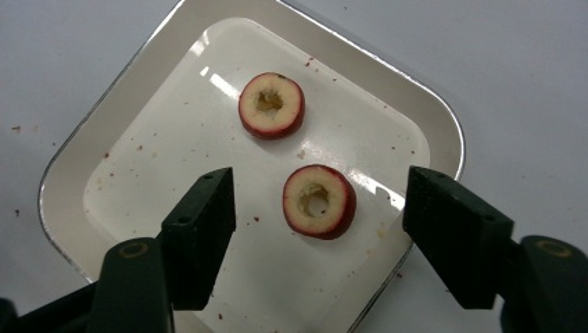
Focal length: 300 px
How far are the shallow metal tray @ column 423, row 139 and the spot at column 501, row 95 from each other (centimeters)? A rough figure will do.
Approximately 4 centimeters.
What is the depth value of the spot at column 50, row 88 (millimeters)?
Approximately 171 millimeters.
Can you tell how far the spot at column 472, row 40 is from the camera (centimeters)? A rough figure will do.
Approximately 14 centimeters.
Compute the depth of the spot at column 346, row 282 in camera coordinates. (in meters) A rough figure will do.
Approximately 0.13 meters.
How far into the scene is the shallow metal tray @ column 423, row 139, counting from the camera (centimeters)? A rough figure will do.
Approximately 13 centimeters.
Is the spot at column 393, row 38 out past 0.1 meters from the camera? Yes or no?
Yes.
